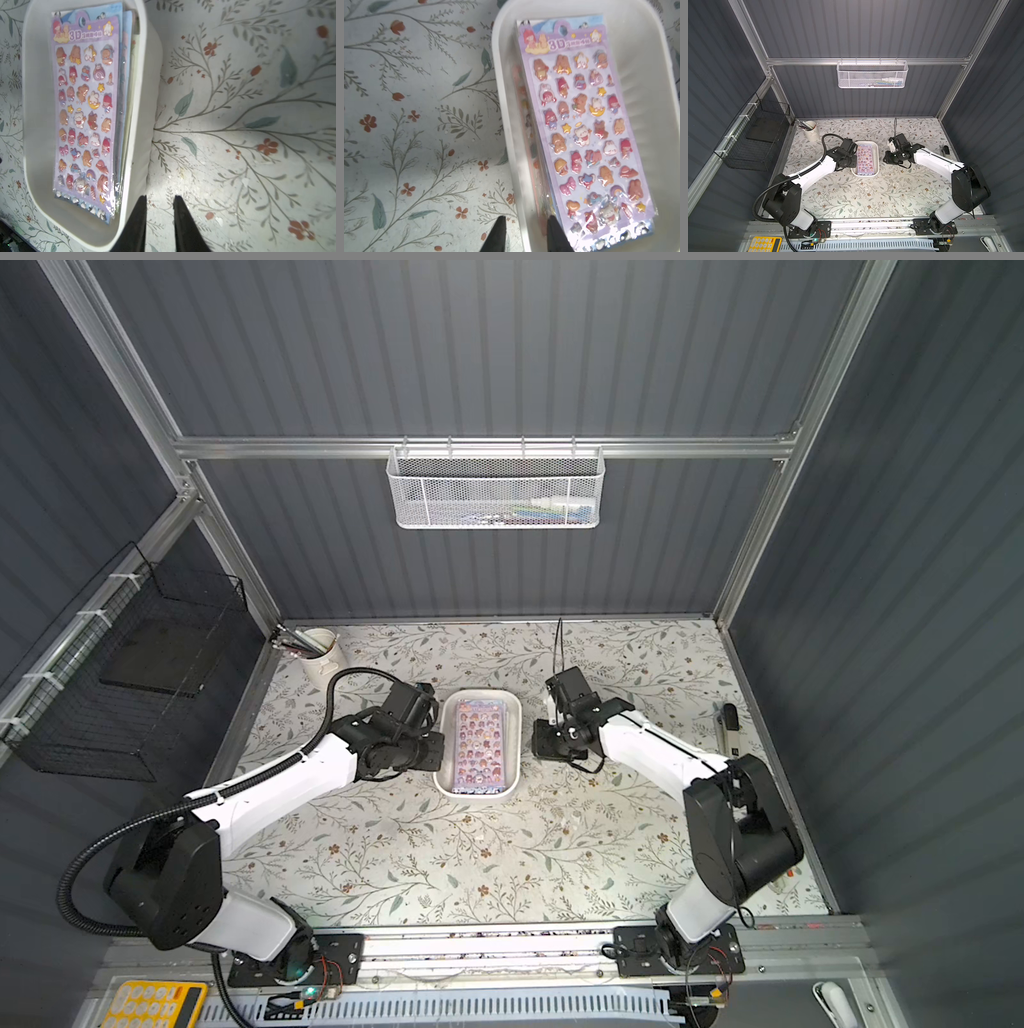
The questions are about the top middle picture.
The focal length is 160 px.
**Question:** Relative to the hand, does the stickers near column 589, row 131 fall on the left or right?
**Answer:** right

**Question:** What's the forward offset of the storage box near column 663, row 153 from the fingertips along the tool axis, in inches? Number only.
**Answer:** 2.7

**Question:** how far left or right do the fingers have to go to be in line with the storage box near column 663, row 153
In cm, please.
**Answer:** right 13.9

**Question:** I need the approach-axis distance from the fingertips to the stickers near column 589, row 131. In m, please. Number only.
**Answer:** 0.071

